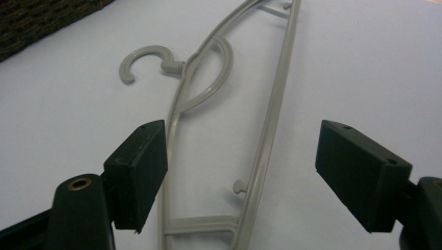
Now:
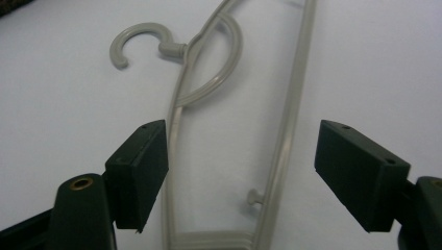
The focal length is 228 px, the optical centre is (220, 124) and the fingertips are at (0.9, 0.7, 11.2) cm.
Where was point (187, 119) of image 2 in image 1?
[183, 124]
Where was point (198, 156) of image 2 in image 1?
[192, 156]
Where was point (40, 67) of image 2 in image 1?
[58, 83]
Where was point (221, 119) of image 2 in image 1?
[213, 123]
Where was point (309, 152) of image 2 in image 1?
[291, 151]
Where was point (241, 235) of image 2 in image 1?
[227, 219]
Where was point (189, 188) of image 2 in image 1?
[183, 182]
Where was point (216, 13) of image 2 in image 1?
[211, 35]
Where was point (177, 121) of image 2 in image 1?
[174, 126]
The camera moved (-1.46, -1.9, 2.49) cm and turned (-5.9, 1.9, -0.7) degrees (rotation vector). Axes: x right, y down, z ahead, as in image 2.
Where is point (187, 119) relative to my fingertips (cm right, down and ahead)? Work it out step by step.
In image 1: (183, 124)
Lens distortion: small
Without the rotation = (183, 124) rotated by (5.9, -1.9, 0.7) degrees = (175, 100)
Parallax in y = 100 - 119 = -19 px
Pixels from centre = 100 - 124 = -24 px
Depth = (focal length · move down - pixels from centre · move ahead) / parallax = (228 · (-1.9) - (-24) · 2.49) / (-19) = (-433.2 - (-59.76)) / (-19) = -373.44 / (-19) = 19.7 cm
Right of the camera = (x - centre x) · depth / focal length = (187 - 220) · 19.7 / 228 = -2.9 cm
Down from the camera = (y - centre y) · depth / focal length = (119 - 124) · 19.7 / 228 = -0.4 cm
Offset = (right, down, depth) - fingertips = (-2.9, -0.4, 19.7) - (0.9, 0.7, 11.2) = (-3.8, -1.1, 8.5) cm
Between the fingers? no
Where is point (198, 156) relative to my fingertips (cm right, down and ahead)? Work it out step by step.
In image 1: (192, 156)
Lens distortion: small
Without the rotation = (192, 156) rotated by (5.9, -1.9, 0.7) degrees = (184, 132)
Parallax in y = 132 - 156 = -24 px
Pixels from centre = 132 - 124 = 8 px
Depth = (focal length · move down - pixels from centre · move ahead) / parallax = (228 · (-1.9) - 8 · 2.49) / (-24) = (-433.2 - 19.92) / (-24) = -453.12 / (-24) = 18.9 cm
Right of the camera = (x - centre x) · depth / focal length = (198 - 220) · 18.9 / 228 = -1.8 cm
Down from the camera = (y - centre y) · depth / focal length = (156 - 124) · 18.9 / 228 = 2.7 cm
Offset = (right, down, depth) - fingertips = (-1.8, 2.7, 18.9) - (0.9, 0.7, 11.2) = (-2.7, 2.0, 7.7) cm
Between the fingers? no
